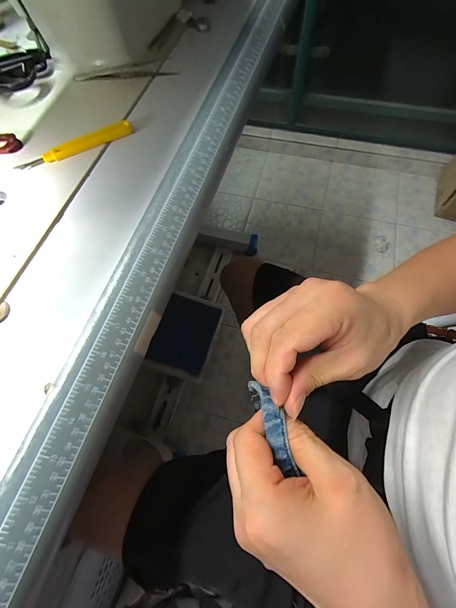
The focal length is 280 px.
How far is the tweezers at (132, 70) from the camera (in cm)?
33.7
